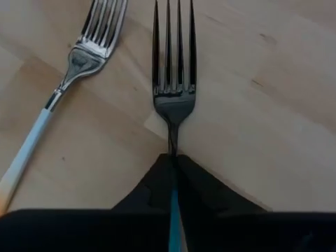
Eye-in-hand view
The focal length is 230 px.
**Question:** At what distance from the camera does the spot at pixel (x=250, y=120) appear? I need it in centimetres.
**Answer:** I'd say 10.2 centimetres.

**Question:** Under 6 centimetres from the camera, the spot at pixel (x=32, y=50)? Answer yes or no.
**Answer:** no

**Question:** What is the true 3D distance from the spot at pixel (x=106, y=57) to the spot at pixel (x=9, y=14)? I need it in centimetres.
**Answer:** roughly 6.0 centimetres

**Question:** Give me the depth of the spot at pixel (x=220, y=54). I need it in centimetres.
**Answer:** Roughly 10.7 centimetres from the viewpoint.

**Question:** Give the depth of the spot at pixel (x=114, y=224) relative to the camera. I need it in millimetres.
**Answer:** 34 millimetres, roughly.

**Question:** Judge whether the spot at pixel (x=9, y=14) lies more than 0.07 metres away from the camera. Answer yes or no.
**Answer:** yes

